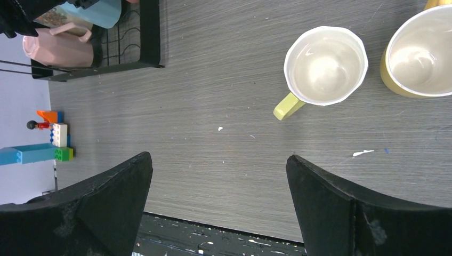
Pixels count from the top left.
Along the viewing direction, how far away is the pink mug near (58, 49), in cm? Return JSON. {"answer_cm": 48.1}
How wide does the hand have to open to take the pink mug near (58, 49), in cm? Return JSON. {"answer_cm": 8.0}
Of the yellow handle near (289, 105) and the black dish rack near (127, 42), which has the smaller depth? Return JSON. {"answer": "yellow handle"}
